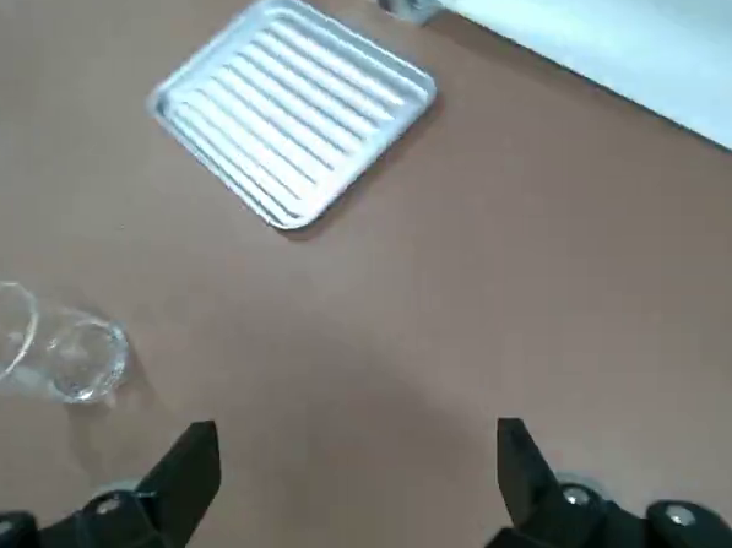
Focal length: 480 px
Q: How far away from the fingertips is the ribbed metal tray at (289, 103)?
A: 38.7 centimetres
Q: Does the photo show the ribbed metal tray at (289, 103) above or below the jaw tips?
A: above
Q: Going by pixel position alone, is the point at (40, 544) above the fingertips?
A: no
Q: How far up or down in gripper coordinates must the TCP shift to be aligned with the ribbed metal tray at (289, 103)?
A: 16.8 centimetres up
